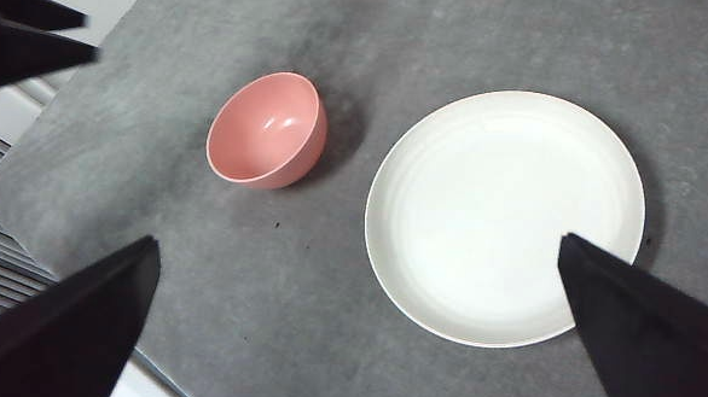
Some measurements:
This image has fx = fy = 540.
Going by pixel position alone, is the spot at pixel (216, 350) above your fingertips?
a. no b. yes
a
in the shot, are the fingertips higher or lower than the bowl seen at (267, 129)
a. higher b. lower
b
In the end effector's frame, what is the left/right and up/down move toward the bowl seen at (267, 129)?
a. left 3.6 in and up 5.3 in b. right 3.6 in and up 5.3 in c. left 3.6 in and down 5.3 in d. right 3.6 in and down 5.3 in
c
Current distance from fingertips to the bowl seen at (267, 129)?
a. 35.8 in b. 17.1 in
b
